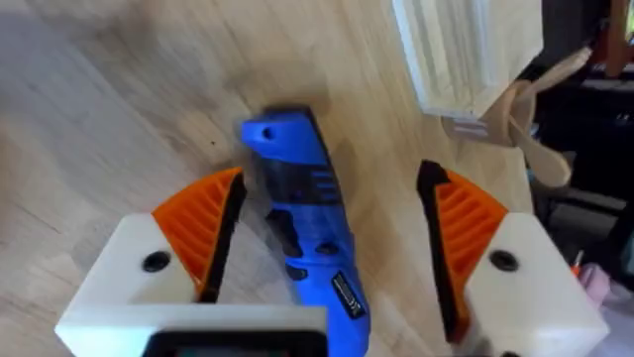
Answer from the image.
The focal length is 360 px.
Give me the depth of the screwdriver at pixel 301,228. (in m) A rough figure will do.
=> 0.22 metres
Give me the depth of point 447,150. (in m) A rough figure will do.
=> 0.41 metres
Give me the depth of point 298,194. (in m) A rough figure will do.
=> 0.22 metres
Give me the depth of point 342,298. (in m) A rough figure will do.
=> 0.24 metres
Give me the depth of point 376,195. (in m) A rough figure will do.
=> 0.34 metres
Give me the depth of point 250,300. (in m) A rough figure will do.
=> 0.26 metres
